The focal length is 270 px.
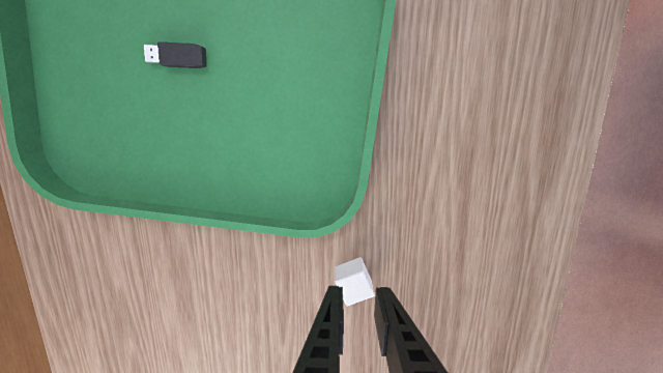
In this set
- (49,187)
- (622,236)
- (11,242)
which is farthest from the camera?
(622,236)

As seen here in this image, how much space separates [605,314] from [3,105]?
59.99 inches

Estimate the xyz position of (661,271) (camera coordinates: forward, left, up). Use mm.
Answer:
(909, -1122, -291)

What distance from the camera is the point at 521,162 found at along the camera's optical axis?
0.735 ft

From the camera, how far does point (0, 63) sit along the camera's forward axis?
0.197 m

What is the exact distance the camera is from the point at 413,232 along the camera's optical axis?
24.0 cm

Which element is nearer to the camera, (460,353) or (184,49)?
(184,49)

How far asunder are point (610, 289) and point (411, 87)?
1234mm

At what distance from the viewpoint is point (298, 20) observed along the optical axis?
20.2cm

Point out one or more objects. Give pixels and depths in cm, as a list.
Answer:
- plug (176, 55): 20.2 cm
- block (354, 281): 22.4 cm
- tray (197, 125): 22.1 cm

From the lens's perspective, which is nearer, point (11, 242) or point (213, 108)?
point (213, 108)

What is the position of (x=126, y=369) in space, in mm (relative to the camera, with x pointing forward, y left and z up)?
(282, 216, -193)

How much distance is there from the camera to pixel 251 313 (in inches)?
10.37

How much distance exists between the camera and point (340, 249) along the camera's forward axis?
0.246 metres

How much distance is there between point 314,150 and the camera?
0.733 ft

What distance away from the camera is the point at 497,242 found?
240mm

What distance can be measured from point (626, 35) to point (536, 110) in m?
0.934

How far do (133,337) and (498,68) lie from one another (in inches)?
16.51
